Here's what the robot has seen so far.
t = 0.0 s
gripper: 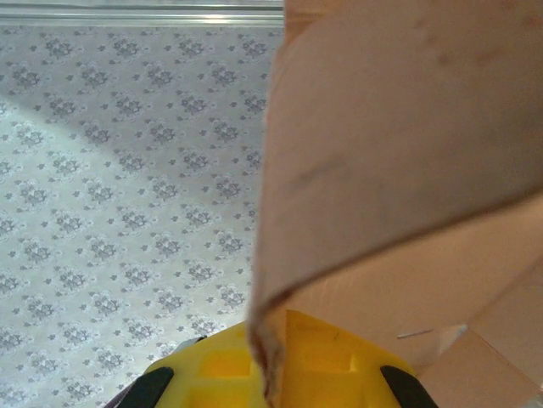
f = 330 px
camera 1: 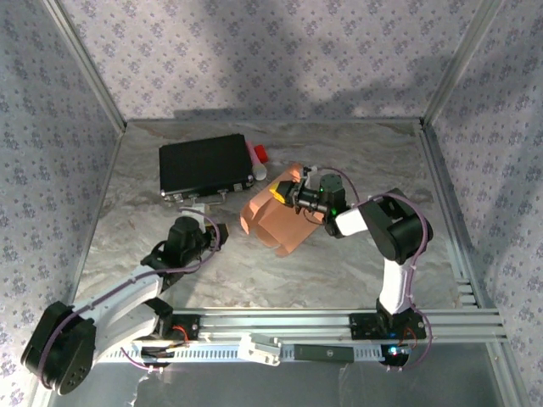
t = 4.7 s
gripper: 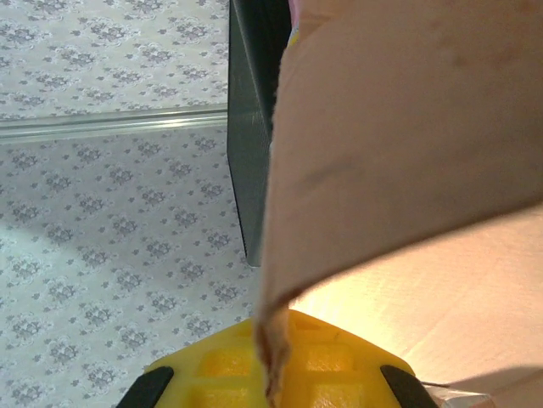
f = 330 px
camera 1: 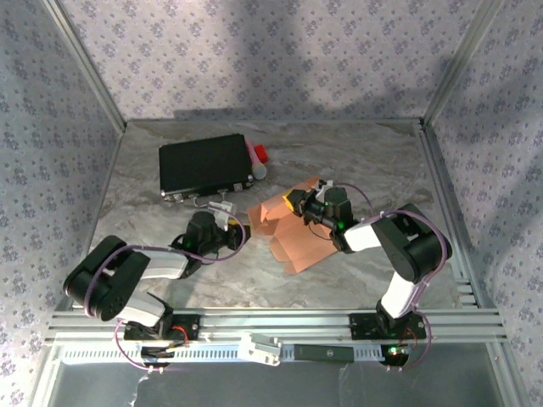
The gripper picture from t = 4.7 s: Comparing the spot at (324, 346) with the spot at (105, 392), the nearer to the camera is the spot at (324, 346).
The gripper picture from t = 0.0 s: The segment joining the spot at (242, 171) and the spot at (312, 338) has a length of 63.1 cm.
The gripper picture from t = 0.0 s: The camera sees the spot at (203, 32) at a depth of 67.8 cm.
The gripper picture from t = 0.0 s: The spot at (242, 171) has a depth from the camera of 69.4 cm.
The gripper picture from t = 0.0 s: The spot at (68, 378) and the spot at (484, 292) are 80.0 cm apart.
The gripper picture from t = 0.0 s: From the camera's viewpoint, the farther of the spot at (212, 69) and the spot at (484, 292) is the spot at (212, 69).
